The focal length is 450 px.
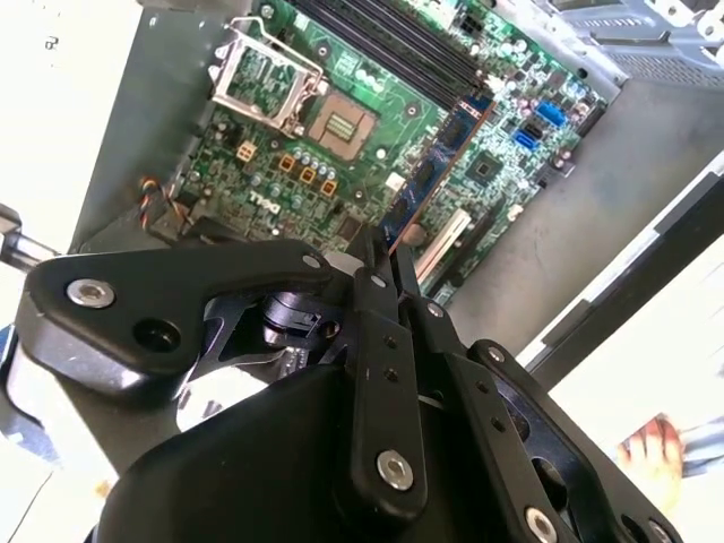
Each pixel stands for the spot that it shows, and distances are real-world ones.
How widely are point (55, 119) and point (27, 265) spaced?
0.08m

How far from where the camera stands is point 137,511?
50mm

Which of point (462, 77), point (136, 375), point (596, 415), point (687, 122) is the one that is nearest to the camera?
point (136, 375)

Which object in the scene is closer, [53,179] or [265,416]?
[265,416]

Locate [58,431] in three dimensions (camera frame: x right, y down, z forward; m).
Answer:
(-0.045, 0.024, 0.066)

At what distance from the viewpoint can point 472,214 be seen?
363mm

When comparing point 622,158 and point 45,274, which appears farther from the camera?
point 622,158

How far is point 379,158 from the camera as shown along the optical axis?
34.0 cm

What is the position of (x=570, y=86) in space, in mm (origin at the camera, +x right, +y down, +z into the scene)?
(148, -130, 313)

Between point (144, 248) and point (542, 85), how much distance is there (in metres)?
0.30

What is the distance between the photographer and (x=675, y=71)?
9.63 inches

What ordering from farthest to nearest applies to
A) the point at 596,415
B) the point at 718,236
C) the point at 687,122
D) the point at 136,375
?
the point at 596,415 > the point at 687,122 > the point at 718,236 > the point at 136,375

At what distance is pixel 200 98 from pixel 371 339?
28.9 centimetres

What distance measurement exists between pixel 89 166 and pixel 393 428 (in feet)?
0.67

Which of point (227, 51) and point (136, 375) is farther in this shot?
point (227, 51)

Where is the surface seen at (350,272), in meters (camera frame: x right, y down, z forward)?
(-0.003, 0.000, 0.132)

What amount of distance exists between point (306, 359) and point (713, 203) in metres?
0.20

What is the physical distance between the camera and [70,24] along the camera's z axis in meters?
0.18

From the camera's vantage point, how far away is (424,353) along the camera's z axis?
0.11 metres

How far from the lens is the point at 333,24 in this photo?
0.30m

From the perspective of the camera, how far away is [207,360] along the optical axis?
0.09 m

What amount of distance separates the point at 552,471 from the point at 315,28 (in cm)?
30.2

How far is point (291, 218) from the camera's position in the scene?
369 millimetres
